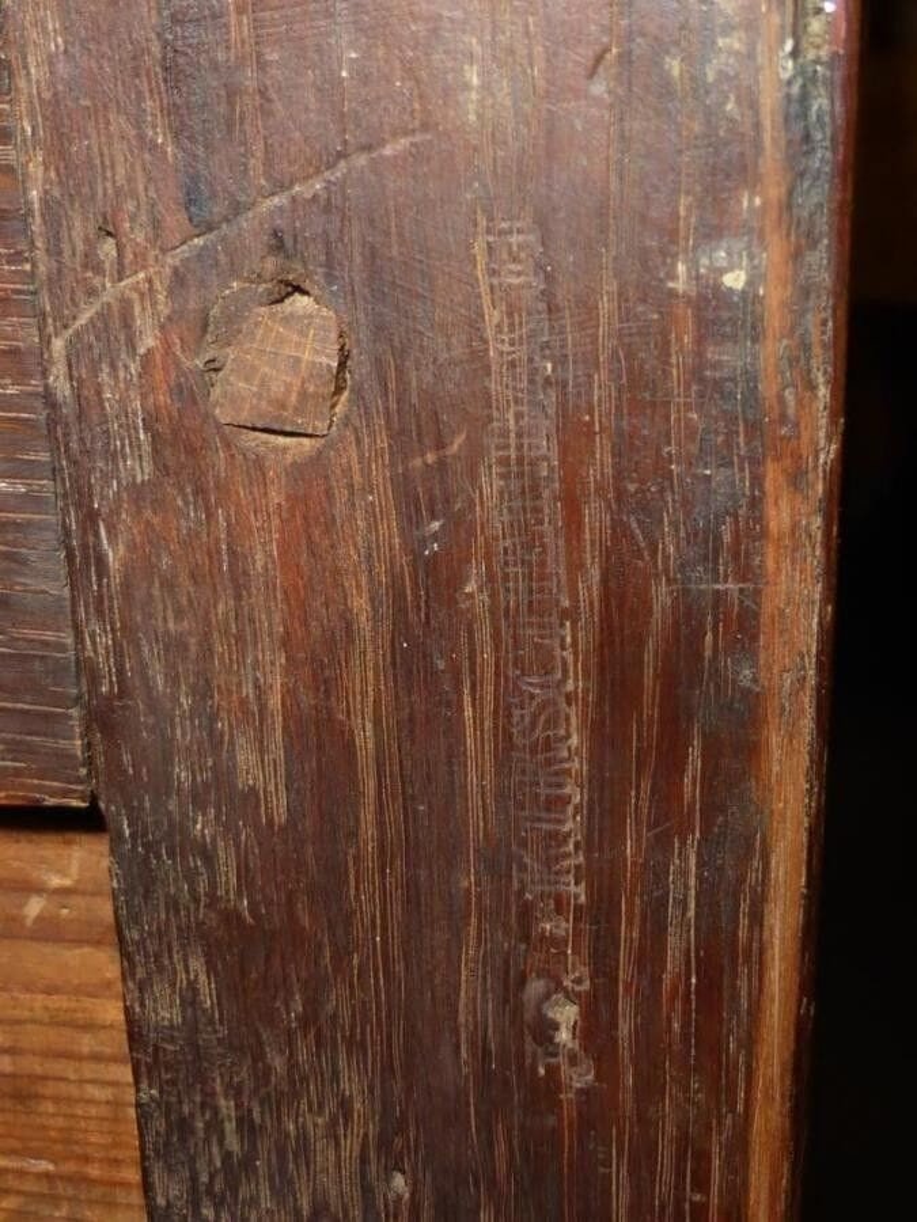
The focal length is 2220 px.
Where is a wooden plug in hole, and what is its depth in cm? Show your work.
Pixel: (276, 361)
Edges: (245, 284), (306, 436)
Span in pixels = √((306 − 245)² + (436 − 284)²) = 164 px
Real span ≈ 1.1 cm
Distance = focal length × real span ÷ span in pixels = 2220 × 1.1 ÷ 164 = 14.9 cm
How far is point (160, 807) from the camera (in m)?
0.152
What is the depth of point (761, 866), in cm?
14.5
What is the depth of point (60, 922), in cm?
16.2
